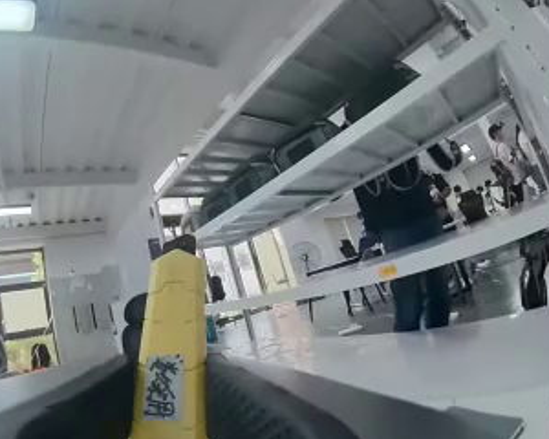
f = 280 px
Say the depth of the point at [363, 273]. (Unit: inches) Depth: 36.9 in.
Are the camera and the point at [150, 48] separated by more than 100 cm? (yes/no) yes
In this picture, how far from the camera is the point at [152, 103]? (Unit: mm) I'd say 2466 mm.
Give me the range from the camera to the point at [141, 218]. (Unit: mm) The depth is 5554 mm.
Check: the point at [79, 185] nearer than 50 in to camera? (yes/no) no
